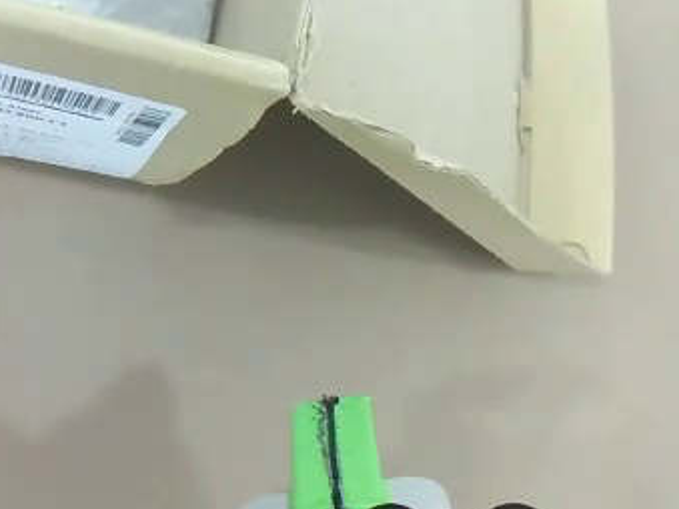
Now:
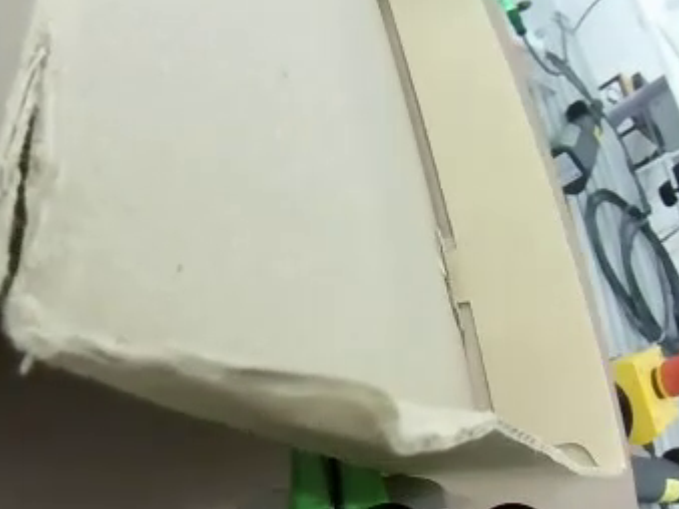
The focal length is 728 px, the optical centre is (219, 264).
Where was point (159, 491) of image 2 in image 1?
[345, 212]
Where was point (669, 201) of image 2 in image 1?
out of view
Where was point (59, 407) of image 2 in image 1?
[288, 150]
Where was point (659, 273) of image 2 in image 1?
out of view
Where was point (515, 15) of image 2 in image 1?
out of view
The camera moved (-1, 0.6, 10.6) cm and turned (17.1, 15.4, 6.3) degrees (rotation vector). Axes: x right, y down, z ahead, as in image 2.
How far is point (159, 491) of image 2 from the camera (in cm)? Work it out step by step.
Same point in image 1: (345, 212)
Lens distortion: too large to triangulate
Estimated depth ≈ 18.9 cm
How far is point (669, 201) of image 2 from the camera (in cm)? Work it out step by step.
Same point in image 1: out of view, so can't triangulate
Estimated depth ≈ 87.1 cm
